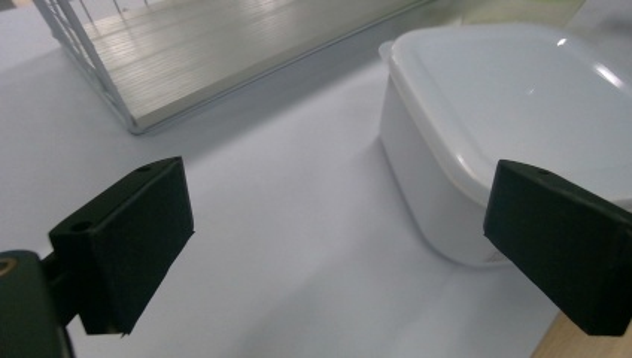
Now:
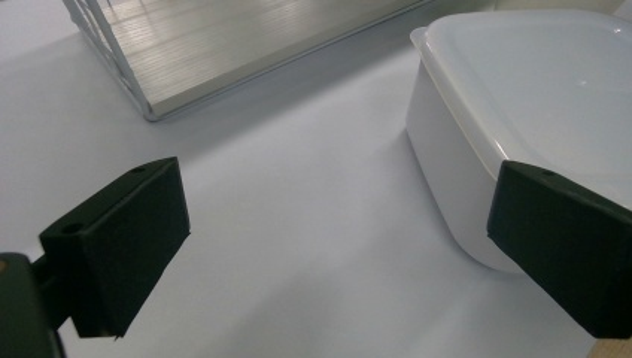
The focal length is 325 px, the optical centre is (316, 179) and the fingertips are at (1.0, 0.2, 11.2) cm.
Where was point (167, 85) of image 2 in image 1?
[151, 99]
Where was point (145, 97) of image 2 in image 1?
[129, 111]
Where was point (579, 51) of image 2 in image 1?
[529, 62]
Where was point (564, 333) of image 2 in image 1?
[527, 321]
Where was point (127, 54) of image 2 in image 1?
[110, 69]
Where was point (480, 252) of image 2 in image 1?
[450, 250]
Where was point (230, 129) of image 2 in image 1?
[213, 139]
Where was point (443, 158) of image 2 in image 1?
[413, 164]
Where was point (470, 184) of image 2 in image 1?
[437, 189]
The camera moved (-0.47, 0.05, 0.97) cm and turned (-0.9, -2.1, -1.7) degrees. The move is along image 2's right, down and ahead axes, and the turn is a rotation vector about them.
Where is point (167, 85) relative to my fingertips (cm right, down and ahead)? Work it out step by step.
In image 1: (151, 99)
Lens distortion: small
With the camera's turn undone = (151, 99) rotated by (0.9, 2.1, 1.7) degrees = (168, 90)
Parallax in y = 90 − 85 = 5 px, too small to triangulate
Estimated depth ≈ 21.1 cm
Right of the camera = (x − centre x) × depth ÷ focal length = (167 − 316) × 21.1 ÷ 325 = -9.7 cm
Down from the camera = (y − centre y) × depth ÷ focal length = (85 − 179) × 21.1 ÷ 325 = -6.1 cm
From the fingertips = (right, down, depth) − fingertips = (-9.7, -6.1, 21.1) − (1.0, 0.2, 11.2) = (-10.7, -6.3, 9.9) cm
Would the fingertips close on that exact spot? no
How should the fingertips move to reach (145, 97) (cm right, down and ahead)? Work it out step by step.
In image 1: (129, 111)
Lens distortion: small
With the camera's turn undone = (129, 111) rotated by (0.9, 2.1, 1.7) degrees = (146, 102)
Parallax in y = 102 − 97 = 5 px, too small to triangulate
Estimated depth ≈ 20.1 cm
Right of the camera = (x − centre x) × depth ÷ focal length = (145 − 316) × 20.1 ÷ 325 = -10.6 cm
Down from the camera = (y − centre y) × depth ÷ focal length = (97 − 179) × 20.1 ÷ 325 = -5.1 cm
From the fingertips = (right, down, depth) − fingertips = (-10.6, -5.1, 20.1) − (1.0, 0.2, 11.2) = (-11.6, -5.3, 8.9) cm
Would the fingertips close on that exact spot? no
